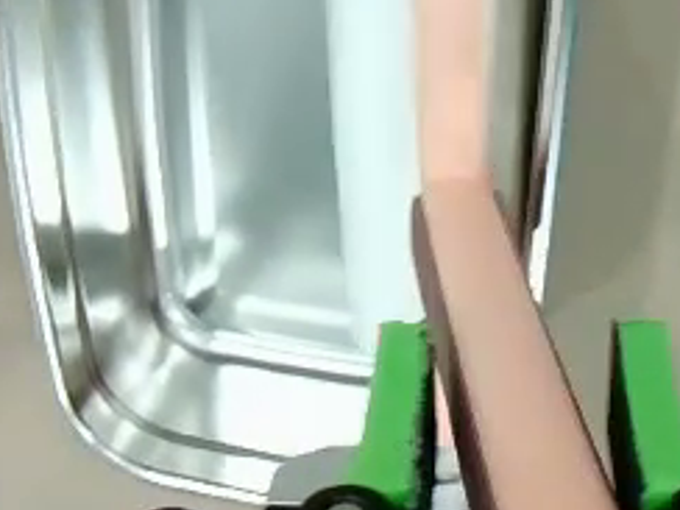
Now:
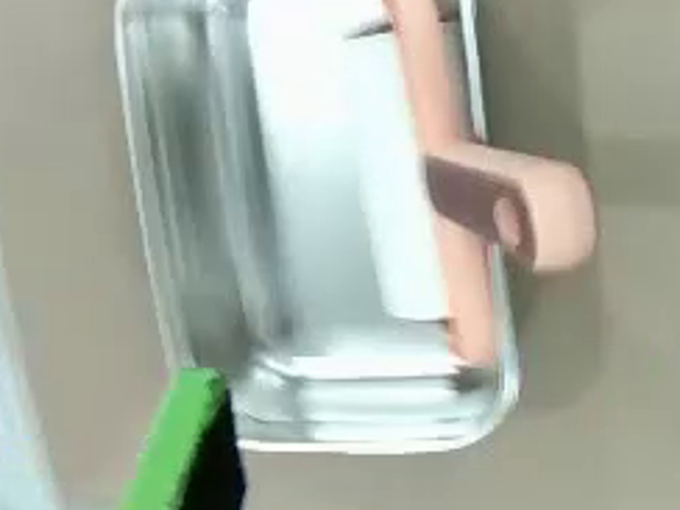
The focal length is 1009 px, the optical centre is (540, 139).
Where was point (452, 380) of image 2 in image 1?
hidden
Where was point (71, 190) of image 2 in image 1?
out of view
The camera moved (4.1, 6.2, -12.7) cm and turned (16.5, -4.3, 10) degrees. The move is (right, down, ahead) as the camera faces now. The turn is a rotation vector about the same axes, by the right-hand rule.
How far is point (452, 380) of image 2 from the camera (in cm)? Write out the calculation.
Same point in image 1: hidden, so can't triangulate
Estimated depth ≈ 38.3 cm
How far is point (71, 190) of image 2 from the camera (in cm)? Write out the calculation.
Same point in image 1: out of view, so can't triangulate
Estimated depth ≈ 40.6 cm
